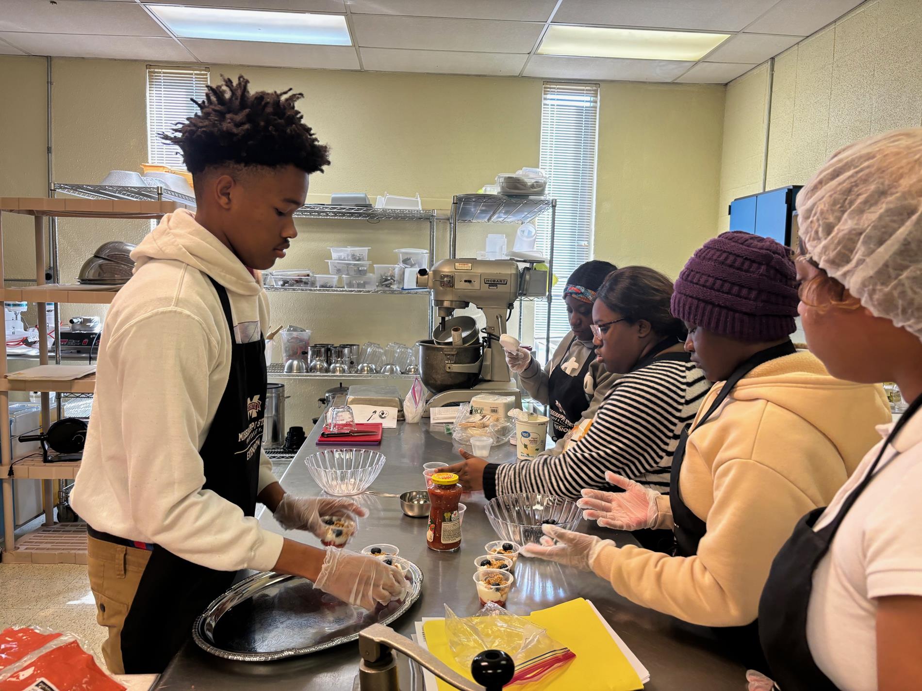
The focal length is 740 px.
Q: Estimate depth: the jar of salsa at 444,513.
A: approximately 142.1 centimetres
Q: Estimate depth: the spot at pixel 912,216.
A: approximately 82.9 centimetres
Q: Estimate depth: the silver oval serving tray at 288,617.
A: approximately 119.4 centimetres
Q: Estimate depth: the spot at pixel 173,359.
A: approximately 108.2 centimetres
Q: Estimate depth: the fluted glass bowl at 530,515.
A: approximately 154.7 centimetres
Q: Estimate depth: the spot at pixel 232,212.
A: approximately 126.3 centimetres
